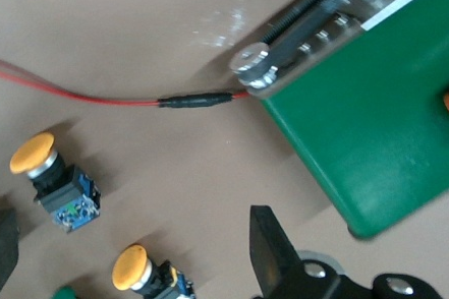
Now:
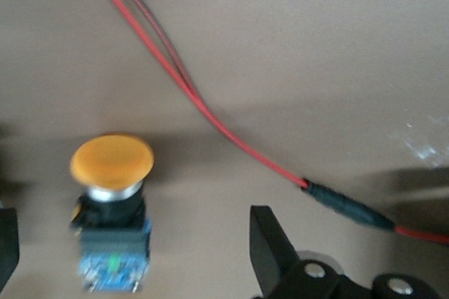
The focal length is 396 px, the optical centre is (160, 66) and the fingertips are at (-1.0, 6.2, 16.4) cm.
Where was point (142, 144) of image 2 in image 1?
[46, 133]
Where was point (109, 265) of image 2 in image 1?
[70, 211]
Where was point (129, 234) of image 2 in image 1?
[66, 187]
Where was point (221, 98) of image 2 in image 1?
[74, 82]
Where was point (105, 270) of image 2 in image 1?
[70, 214]
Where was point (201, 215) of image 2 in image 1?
[116, 155]
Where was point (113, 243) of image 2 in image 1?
[60, 197]
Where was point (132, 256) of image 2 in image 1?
[78, 198]
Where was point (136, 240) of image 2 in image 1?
[71, 188]
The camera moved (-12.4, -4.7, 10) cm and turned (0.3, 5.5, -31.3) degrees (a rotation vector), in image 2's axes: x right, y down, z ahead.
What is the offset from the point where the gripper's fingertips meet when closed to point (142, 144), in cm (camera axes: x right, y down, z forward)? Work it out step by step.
In image 1: (46, 133)
Lens distortion: small
With the camera's turn undone = (46, 133) rotated by (-0.3, -5.5, 31.3) degrees = (-14, 56)
Disparity in x = -14 - 142 = -156 px
Pixels from centre = -14 - 160 = -174 px
Depth = (focal length * move right - pixels from centre * move ahead) / disparity = (396 * (-12.4) - (-174) * 10) / (-156) = (-4910.4 - (-1740)) / (-156) = -3170.4 / (-156) = 20.3 cm
Right of the camera = (x - centre x) * depth / focal length = (142 - 160) * 20.3 / 396 = -0.9 cm
Down from the camera = (y - centre y) * depth / focal length = (144 - 66) * 20.3 / 396 = 4.0 cm
From the fingertips = (right, down, depth) - fingertips = (-0.9, 4.0, 20.3) - (-1.0, 6.2, 16.4) = (0.1, -2.2, 3.9) cm
Between the fingers? no
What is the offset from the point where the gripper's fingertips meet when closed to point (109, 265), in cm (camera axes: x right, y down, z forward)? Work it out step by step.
In image 1: (70, 211)
Lens distortion: small
With the camera's turn undone = (70, 211) rotated by (-0.3, -5.5, 31.3) degrees = (-35, 138)
Disparity in x = -35 - 109 = -144 px
Pixels from centre = -35 - 160 = -195 px
Depth = (focal length * move right - pixels from centre * move ahead) / disparity = (396 * (-12.4) - (-195) * 10) / (-144) = (-4910.4 - (-1950)) / (-144) = -2960.4 / (-144) = 20.6 cm
Right of the camera ~ -2.7 cm
Down from the camera ~ 10.5 cm
From the fingertips = (right, down, depth) - fingertips = (-2.7, 10.5, 20.6) - (-1.0, 6.2, 16.4) = (-1.7, 4.3, 4.2) cm
Between the fingers? no
